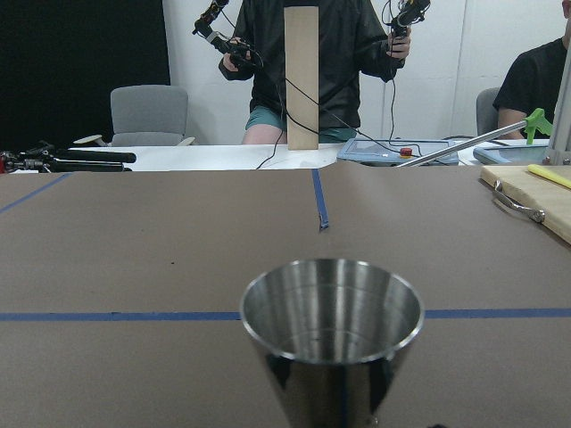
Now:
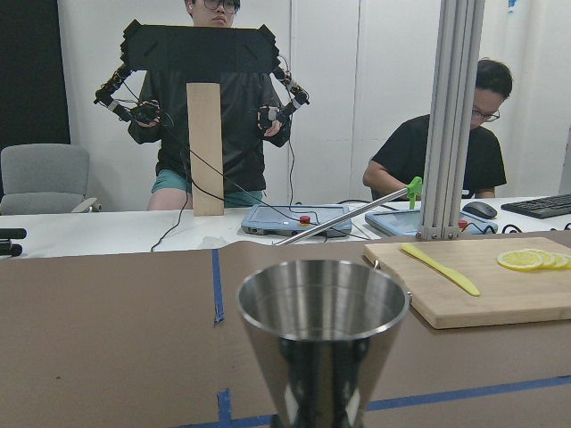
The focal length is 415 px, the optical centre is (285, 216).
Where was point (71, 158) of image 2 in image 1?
[171, 99]
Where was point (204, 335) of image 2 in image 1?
[310, 239]
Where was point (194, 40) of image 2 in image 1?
out of view
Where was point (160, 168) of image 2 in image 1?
[254, 105]
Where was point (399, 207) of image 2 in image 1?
[511, 143]
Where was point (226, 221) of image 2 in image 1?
[320, 154]
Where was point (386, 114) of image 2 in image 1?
[499, 47]
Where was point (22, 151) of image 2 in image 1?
[128, 92]
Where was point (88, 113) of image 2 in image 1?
[186, 55]
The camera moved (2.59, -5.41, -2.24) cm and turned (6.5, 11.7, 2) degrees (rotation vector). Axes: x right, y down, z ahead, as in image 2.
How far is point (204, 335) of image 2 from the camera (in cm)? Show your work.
In image 1: (310, 239)
Lens distortion: small
Corrected for the turn = (310, 239) rotated by (-6.5, -11.7, -2) degrees = (226, 288)
Shift in y = 288 - 335 = -47 px
Pixels from centre = 288 - 216 = 72 px
Depth = (focal length * move down - pixels from centre * move ahead) / shift = (415 * (-5.41) - 72 * (-2.24)) / (-47) = (-2245.15 - (-161.28)) / (-47) = -2083.87 / (-47) = 44.3 cm
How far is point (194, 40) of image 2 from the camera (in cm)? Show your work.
In image 1: out of view, so can't triangulate
Depth by eye: about 115.6 cm
